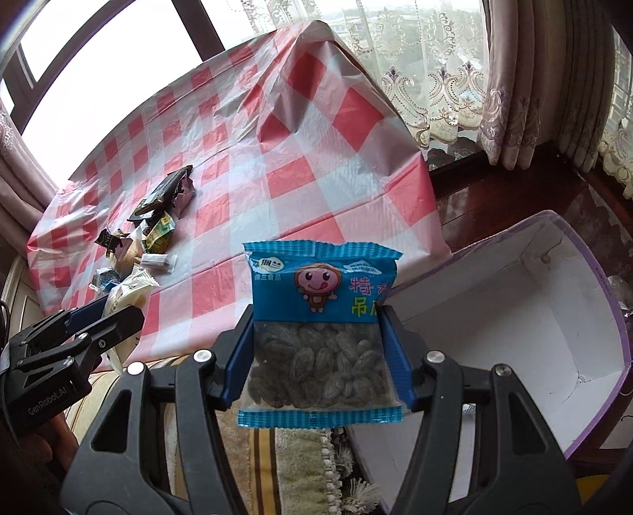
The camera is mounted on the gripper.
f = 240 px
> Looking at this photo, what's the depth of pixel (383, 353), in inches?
4.0 in
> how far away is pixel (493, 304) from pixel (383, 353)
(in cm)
26.4 cm
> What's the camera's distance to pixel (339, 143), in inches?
10.6 in
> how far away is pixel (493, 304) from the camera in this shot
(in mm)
264 mm
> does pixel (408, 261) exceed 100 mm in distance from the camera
Yes
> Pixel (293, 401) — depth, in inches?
3.9 in
